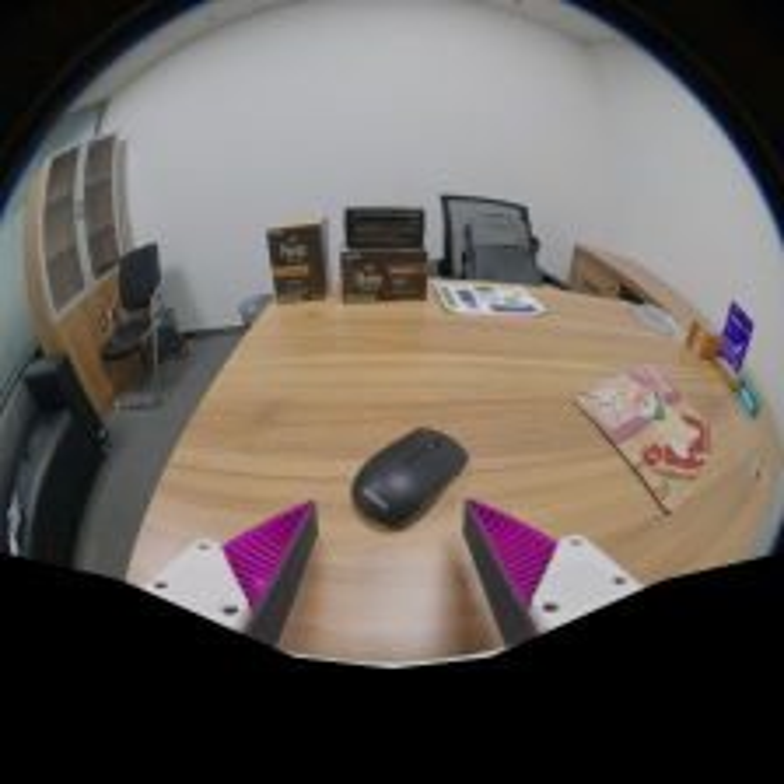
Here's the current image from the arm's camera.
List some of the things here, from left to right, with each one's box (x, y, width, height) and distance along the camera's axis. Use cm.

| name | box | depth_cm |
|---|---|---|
| brown cardboard box | [266, 217, 63, 87] | 46.4 |
| brown cardboard box | [340, 248, 87, 56] | 48.7 |
| black computer mouse | [354, 427, 115, 101] | 22.0 |
| white printed paper | [434, 280, 112, 35] | 54.1 |
| black office chair | [438, 196, 129, 94] | 107.3 |
| black backpack | [462, 214, 84, 73] | 107.9 |

